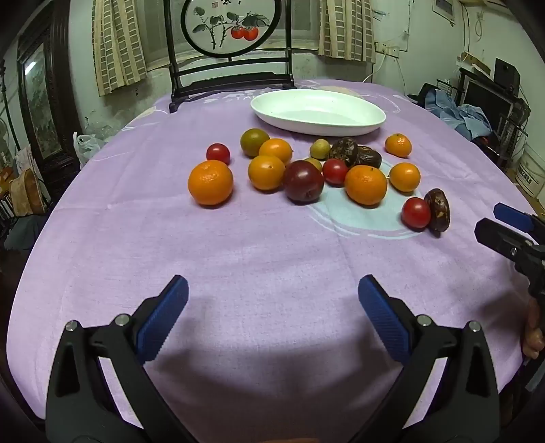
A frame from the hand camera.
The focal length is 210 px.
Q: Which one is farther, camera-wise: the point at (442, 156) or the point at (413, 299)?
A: the point at (442, 156)
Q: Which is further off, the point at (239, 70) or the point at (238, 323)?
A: the point at (239, 70)
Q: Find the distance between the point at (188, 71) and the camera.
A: 0.46 metres
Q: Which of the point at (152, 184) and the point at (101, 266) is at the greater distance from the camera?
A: the point at (152, 184)
